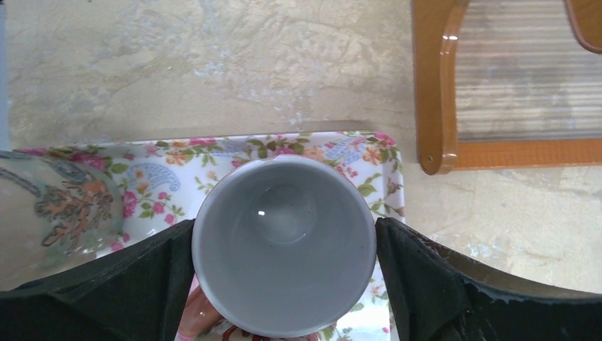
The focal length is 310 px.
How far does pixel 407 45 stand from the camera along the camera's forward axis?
243 mm

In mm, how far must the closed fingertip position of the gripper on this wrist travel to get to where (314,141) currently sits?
96

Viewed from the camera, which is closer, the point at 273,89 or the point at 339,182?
the point at 339,182

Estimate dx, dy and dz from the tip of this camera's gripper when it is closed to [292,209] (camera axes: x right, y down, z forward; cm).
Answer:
(0.1, -0.4, 2.4)

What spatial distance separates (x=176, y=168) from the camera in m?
0.231

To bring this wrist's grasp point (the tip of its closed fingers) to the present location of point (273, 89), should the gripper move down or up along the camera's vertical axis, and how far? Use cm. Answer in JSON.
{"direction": "up", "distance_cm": 9.0}

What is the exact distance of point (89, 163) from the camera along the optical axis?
0.744ft

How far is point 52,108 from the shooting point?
22.7cm

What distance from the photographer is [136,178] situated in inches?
9.02

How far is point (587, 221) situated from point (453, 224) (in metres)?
0.117

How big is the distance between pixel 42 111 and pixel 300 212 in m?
0.214

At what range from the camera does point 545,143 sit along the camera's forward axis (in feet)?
0.740

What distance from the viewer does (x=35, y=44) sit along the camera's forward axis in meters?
0.226

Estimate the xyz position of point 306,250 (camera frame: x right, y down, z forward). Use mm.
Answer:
(0, 41, 163)

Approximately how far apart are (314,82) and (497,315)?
8.17 inches

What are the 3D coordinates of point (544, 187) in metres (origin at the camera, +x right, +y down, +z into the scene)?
(0.199, 0.012, 0.252)

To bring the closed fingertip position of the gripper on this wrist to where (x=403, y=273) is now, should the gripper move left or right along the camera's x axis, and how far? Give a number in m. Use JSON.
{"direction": "right", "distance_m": 0.044}

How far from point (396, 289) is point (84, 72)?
260 millimetres

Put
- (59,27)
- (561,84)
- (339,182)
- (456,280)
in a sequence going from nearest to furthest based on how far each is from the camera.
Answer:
(456,280) → (339,182) → (59,27) → (561,84)

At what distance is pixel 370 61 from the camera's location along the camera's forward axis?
24.1 centimetres

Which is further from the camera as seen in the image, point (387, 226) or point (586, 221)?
point (586, 221)

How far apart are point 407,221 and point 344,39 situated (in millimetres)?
153

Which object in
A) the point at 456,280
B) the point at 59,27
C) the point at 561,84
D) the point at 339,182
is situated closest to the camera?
the point at 456,280

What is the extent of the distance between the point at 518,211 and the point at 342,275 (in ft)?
0.652

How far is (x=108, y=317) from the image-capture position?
0.079 m

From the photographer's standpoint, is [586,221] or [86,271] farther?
[586,221]

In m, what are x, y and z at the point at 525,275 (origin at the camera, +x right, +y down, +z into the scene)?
(0.184, 0.086, 0.252)
